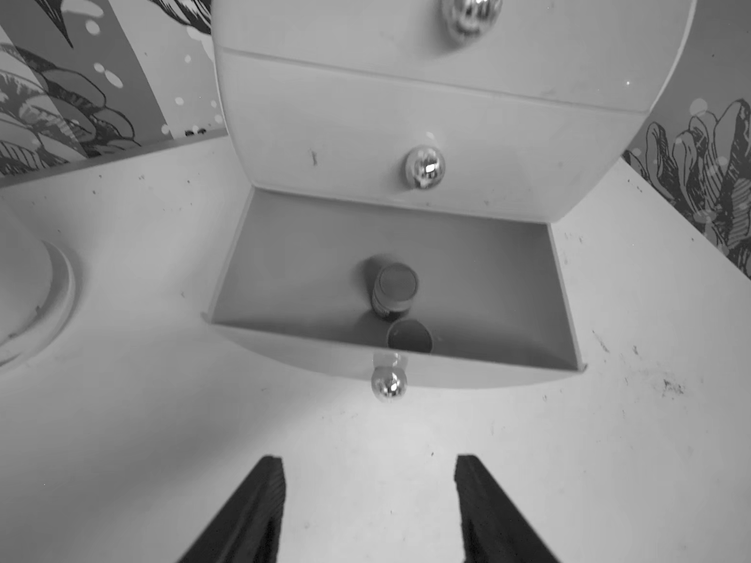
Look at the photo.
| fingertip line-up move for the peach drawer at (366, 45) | 2 millimeters to the left; 111 millimeters up. |
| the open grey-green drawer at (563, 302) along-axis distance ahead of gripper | 116 millimeters. |
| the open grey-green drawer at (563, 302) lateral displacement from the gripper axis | 120 millimeters to the right. |
